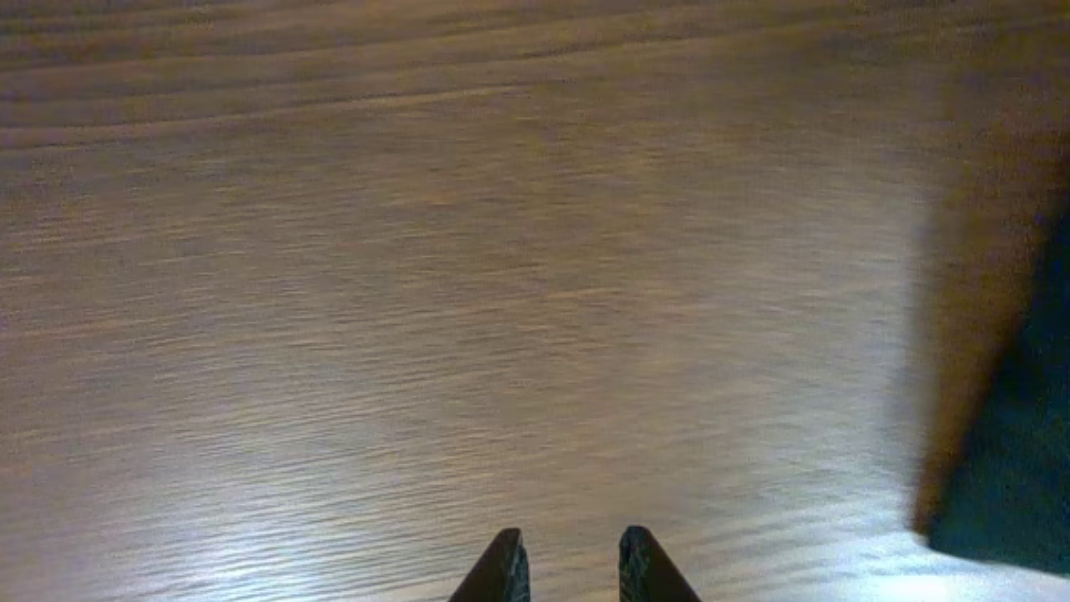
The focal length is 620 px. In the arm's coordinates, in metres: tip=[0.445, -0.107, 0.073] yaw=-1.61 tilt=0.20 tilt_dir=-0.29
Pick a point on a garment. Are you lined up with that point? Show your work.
Garment: at (1063, 500)
Going straight down, the gripper lands at: (562, 387)
Gap right in the image ≈ 0.155 m
Gap up in the image ≈ -0.038 m
Image right, in the arm's axes = (cos(yaw), sin(yaw)) = (cos(-1.61), sin(-1.61)) = (-0.039, -0.999)
Image up, in the arm's axes = (-sin(yaw), cos(yaw)) = (0.999, -0.039)
Move = gap right × image right + gap up × image up = 0.155 × (-0.039, -0.999) + (-0.038) × (0.999, -0.039) = (-0.044, -0.153) m
Goal = tip + move = (0.445, -0.107) + (-0.044, -0.153) = (0.401, -0.260) m
Distance to move = √((-0.044)² + (-0.153)²) = 0.159 m
Lined up (within 0.02 m)? 0.159 ≥ 0.02, so no
